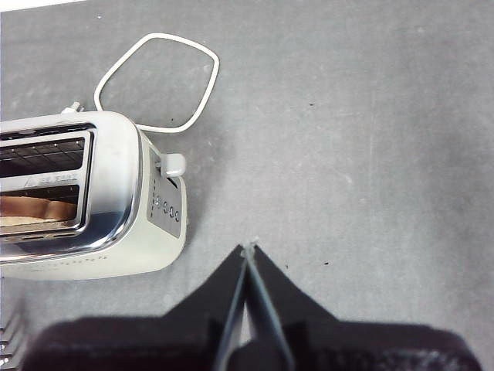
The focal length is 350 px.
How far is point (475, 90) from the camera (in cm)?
52.1
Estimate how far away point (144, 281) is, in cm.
48.4
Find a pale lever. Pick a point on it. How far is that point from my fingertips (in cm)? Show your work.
Where the fingertips would meet: pixel (252, 251), depth ~ 13.4 cm
Pale lever: pixel (172, 165), depth ~ 38.7 cm
Ahead = object depth - fingertip depth = 38.7 - 13.4 = 25.3 cm
Right of the fingertips ~ -9.0 cm
Down from the fingertips ~ -4.7 cm
Straight-line distance = sqrt(ahead**2 + right**2 + down**2) = sqrt(25.3**2 + (-9.0)**2 + (-4.7)**2) = 27.3 cm
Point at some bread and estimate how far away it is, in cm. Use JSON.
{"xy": [35, 209], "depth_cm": 30.8}
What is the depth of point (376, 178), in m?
0.494
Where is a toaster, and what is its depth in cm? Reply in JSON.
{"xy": [116, 225], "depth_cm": 32.6}
